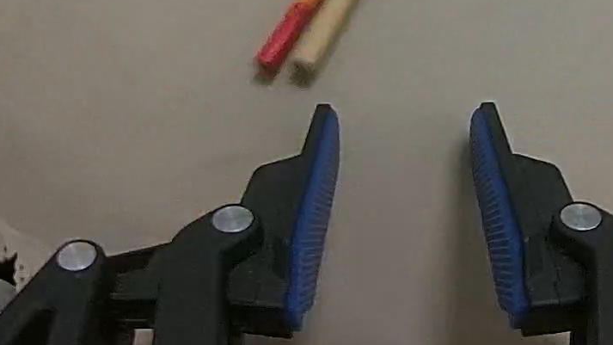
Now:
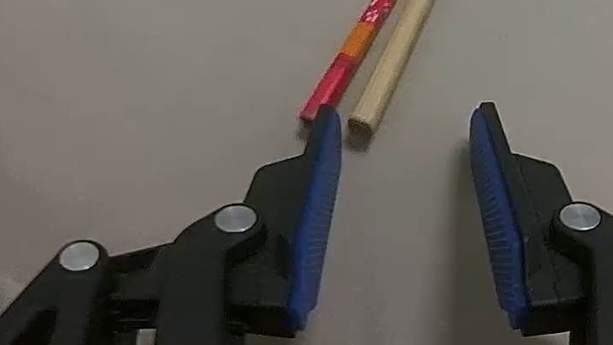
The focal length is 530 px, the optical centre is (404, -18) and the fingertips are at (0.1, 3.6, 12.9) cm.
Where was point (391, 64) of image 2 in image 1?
[343, 13]
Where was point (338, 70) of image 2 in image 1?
[294, 17]
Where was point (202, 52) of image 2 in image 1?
[178, 10]
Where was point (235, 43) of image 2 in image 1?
out of view
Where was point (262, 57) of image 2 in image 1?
[229, 10]
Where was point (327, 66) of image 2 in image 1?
[285, 13]
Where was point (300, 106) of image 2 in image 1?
[258, 49]
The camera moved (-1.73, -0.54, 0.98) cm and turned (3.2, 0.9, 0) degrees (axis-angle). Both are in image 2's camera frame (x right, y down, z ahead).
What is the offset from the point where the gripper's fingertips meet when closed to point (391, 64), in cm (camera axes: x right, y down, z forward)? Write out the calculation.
Match in image 1: (343, 13)
Lens distortion: small
Without the rotation = (343, 13) rotated by (-3.2, -0.9, 0) degrees = (334, 43)
Parallax in x = 334 - 391 = -57 px
Pixels from centre = 334 - 404 = -70 px
Depth = (focal length * move right - pixels from centre * move ahead) / parallax = (530 * (-1.73) - (-70) * 0.98) / (-57) = (-916.9 - (-68.6)) / (-57) = -848.3 / (-57) = 14.9 cm
Right of the camera = (x - centre x) * depth / focal length = (391 - 404) * 14.9 / 530 = -0.4 cm
Down from the camera = (y - centre y) * depth / focal length = (64 - (-18)) * 14.9 / 530 = 2.3 cm
Offset = (right, down, depth) - fingertips = (-0.4, 2.3, 14.9) - (0.1, 3.6, 12.9) = (-0.5, -1.3, 2.0) cm
Is that point where the fingertips would close? no
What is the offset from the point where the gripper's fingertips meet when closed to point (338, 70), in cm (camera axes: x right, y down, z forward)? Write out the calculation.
Match in image 1: (294, 17)
Lens distortion: small
Without the rotation = (294, 17) rotated by (-3.2, -0.9, 0) degrees = (285, 47)
Parallax in x = 285 - 338 = -53 px
Pixels from centre = 285 - 404 = -119 px
Depth = (focal length * move right - pixels from centre * move ahead) / parallax = (530 * (-1.73) - (-119) * 0.98) / (-53) = (-916.9 - (-116.62)) / (-53) = -800.28 / (-53) = 15.1 cm
Right of the camera = (x - centre x) * depth / focal length = (338 - 404) * 15.1 / 530 = -1.9 cm
Down from the camera = (y - centre y) * depth / focal length = (70 - (-18)) * 15.1 / 530 = 2.5 cm
Offset = (right, down, depth) - fingertips = (-1.9, 2.5, 15.1) - (0.1, 3.6, 12.9) = (-2.0, -1.1, 2.2) cm
Is that point where the fingertips would close? no
